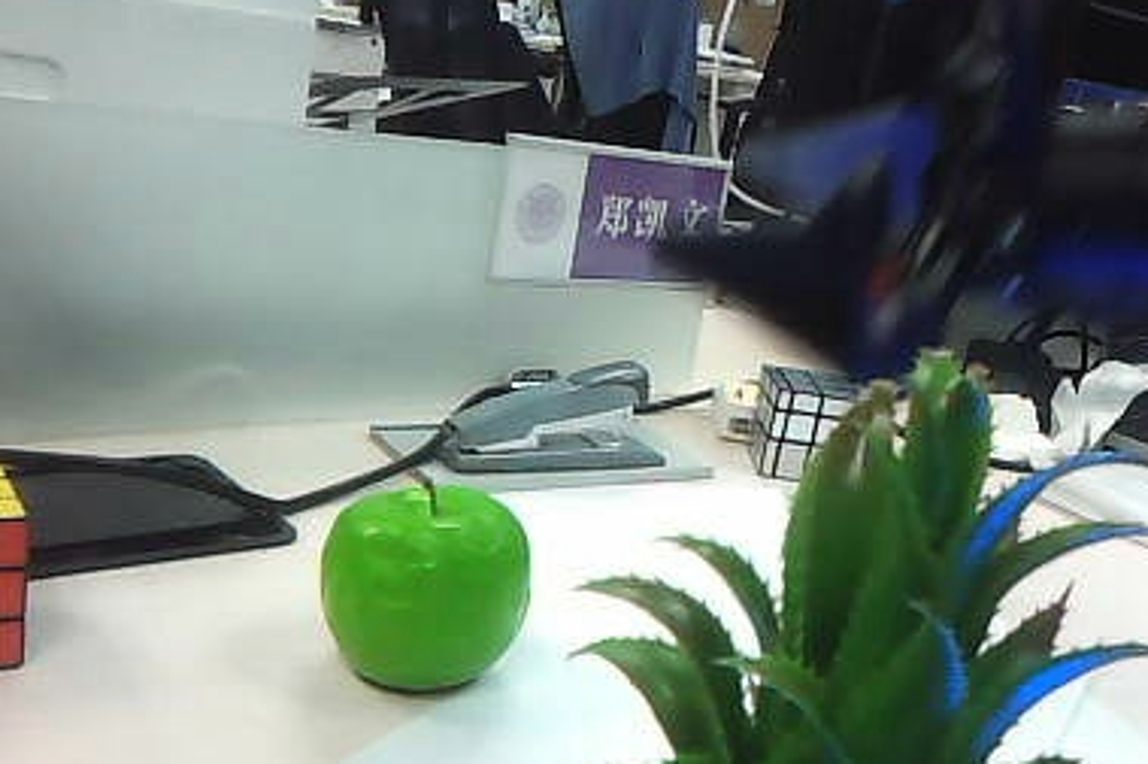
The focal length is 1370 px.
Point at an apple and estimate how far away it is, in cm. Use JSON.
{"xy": [428, 565], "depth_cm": 49.8}
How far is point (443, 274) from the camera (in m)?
0.81
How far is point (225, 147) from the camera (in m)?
0.70
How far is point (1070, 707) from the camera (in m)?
0.62
